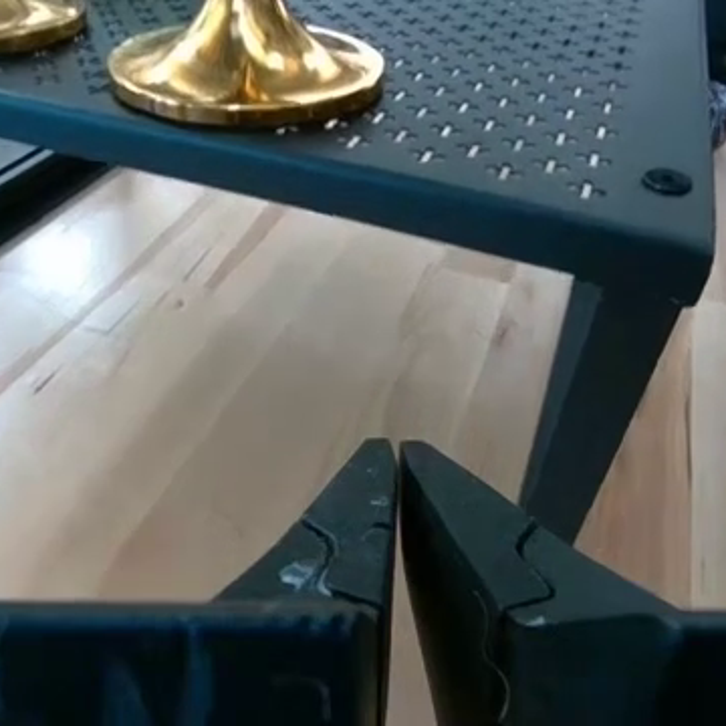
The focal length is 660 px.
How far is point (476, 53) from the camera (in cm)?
18.0
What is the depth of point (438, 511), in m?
0.078
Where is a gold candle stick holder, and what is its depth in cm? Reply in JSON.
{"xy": [245, 69], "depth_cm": 13.7}
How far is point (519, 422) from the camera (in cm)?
26.2
